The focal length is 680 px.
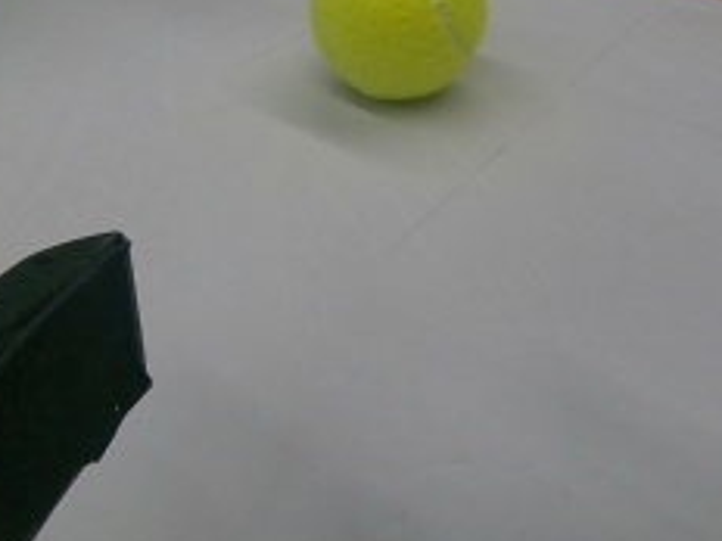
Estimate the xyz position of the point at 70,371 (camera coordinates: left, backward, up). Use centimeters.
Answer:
(3.1, -7.5, -1.1)

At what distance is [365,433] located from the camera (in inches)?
6.13

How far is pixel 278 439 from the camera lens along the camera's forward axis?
0.508 ft

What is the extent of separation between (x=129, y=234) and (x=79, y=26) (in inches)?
6.10

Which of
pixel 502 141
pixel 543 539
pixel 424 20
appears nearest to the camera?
pixel 543 539

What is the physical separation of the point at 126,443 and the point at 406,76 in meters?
0.150

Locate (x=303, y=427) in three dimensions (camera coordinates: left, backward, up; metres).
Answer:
(0.013, -0.157, -0.036)

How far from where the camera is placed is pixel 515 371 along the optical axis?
0.168 metres

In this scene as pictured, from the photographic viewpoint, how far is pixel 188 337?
0.177 meters

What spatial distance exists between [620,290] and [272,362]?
99 millimetres

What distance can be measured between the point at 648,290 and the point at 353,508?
105mm

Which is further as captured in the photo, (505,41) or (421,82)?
(505,41)

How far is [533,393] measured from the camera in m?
0.163

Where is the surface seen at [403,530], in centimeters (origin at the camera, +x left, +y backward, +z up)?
(-0.9, -14.0, -5.3)

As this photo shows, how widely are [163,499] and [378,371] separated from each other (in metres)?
0.055

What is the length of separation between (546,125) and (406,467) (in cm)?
15.4

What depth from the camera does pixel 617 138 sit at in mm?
246

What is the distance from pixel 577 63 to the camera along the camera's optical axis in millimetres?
289

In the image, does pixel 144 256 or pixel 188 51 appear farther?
pixel 188 51

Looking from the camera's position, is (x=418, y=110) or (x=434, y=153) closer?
(x=434, y=153)

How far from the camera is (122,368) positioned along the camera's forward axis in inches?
3.38

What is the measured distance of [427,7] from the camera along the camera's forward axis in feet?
0.719

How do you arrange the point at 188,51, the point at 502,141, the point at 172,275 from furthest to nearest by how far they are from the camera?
the point at 188,51, the point at 502,141, the point at 172,275
